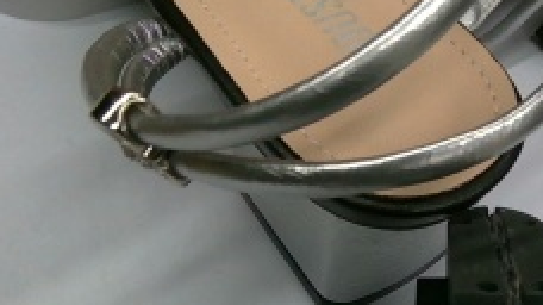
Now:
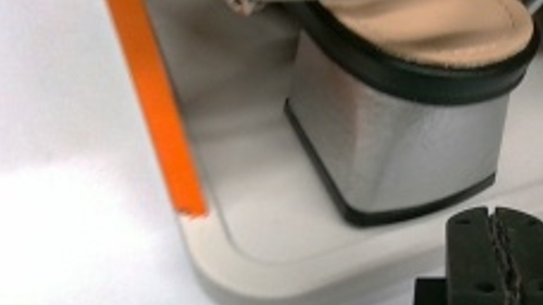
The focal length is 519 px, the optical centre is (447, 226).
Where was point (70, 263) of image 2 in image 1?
out of view
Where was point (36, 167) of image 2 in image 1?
out of view
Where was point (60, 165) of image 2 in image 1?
out of view
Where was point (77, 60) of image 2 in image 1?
out of view
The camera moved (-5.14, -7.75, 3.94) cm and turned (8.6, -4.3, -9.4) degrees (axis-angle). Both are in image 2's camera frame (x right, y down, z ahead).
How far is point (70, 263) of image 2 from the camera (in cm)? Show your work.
In image 1: out of view, so can't triangulate
Depth ~ 12.7 cm
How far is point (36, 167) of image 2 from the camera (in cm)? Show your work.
In image 1: out of view, so can't triangulate
Depth ~ 13.9 cm
